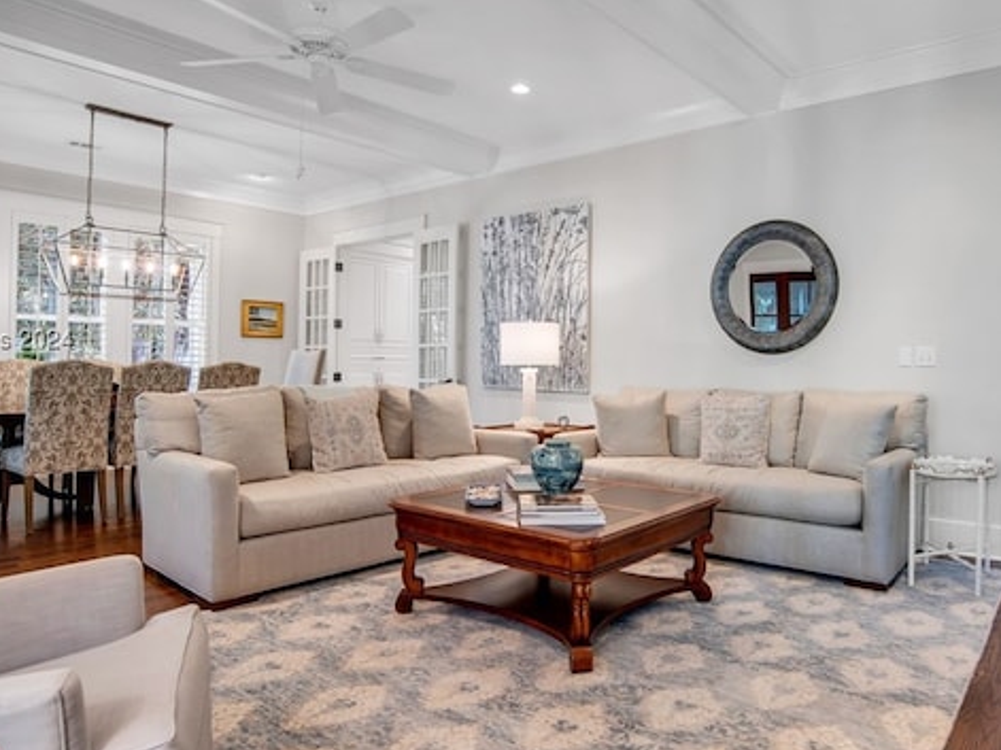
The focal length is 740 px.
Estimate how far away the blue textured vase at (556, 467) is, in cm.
307.0
